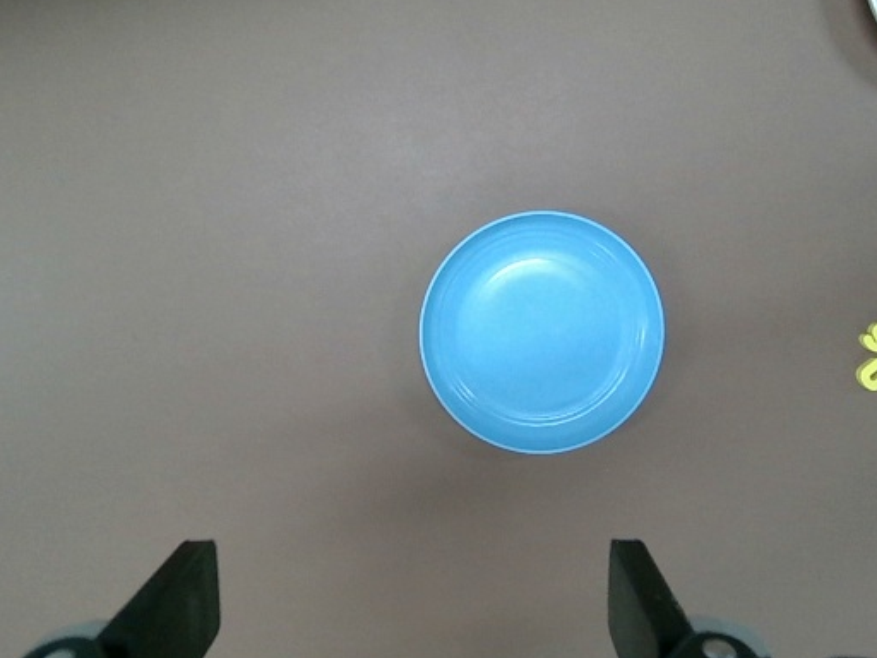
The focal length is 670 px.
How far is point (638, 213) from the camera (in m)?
0.55
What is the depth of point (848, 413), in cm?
56.2
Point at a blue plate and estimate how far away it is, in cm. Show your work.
Pixel: (542, 329)
Endpoints: (456, 418), (628, 246)
Span in the image = √((628 − 456)² + (418 − 246)²) = 243 px
Real span ≈ 19.6 cm
Depth = focal length × real span / span in the image = 670 × 19.6 / 243 = 54.0 cm
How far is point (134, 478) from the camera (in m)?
0.57
